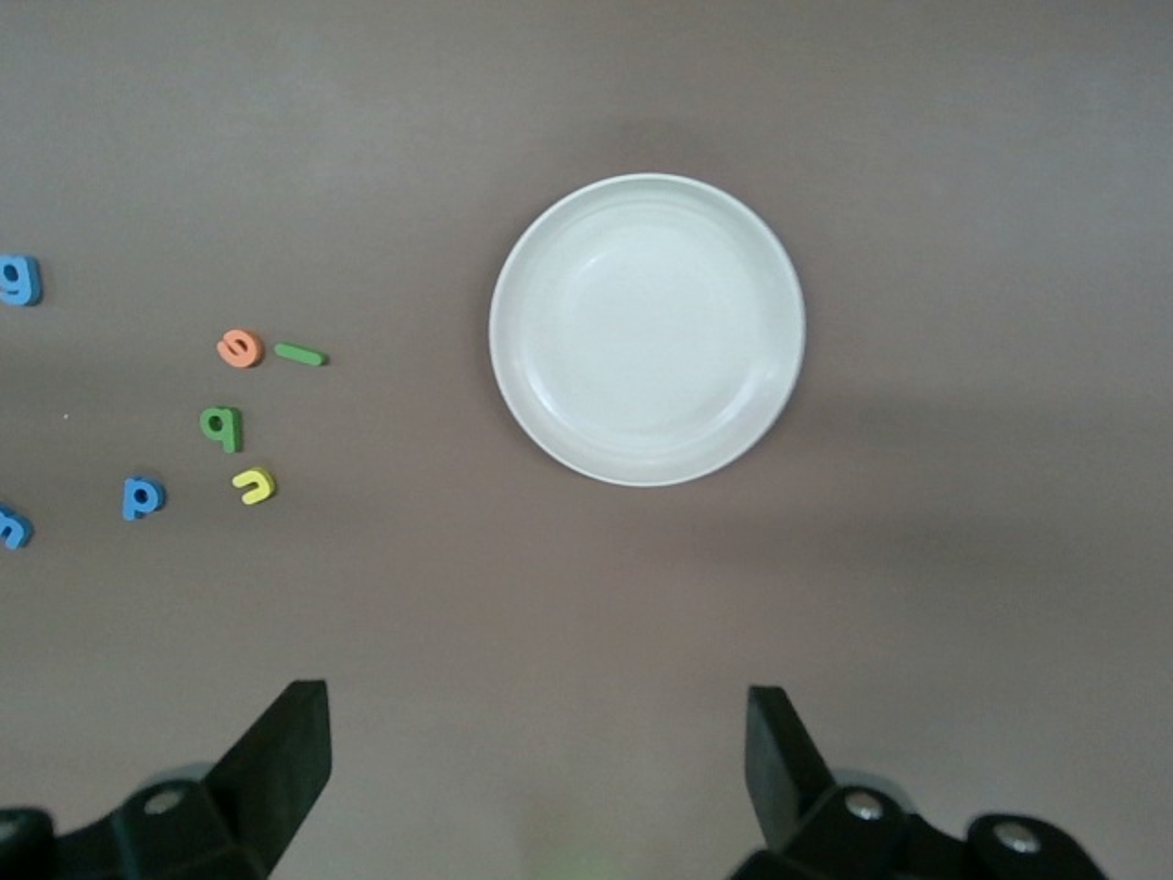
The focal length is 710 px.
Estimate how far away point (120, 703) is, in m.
0.575
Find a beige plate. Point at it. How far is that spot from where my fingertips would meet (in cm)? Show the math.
Where the fingertips would meet: at (544, 701), depth: about 16.4 cm
Beige plate: at (646, 330), depth: about 47.0 cm
Forward = object depth - fingertip depth = 47.0 - 16.4 = 30.6 cm
Right of the fingertips: about 4.7 cm
Down from the fingertips: about -13.4 cm
Total distance = sqrt(forward^2 + right^2 + down^2) = sqrt(30.6^2 + 4.7^2 + (-13.4)^2) = 33.7 cm
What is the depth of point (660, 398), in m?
0.482
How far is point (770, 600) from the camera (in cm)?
52.4
